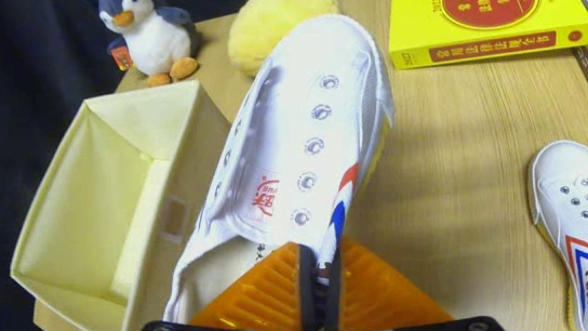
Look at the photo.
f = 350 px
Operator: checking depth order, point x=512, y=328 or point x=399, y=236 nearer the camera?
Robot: point x=512, y=328
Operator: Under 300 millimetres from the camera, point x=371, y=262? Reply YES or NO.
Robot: YES.
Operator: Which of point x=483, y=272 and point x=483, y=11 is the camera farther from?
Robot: point x=483, y=11
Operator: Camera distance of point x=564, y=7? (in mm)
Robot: 300
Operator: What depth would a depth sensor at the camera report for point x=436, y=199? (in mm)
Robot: 345
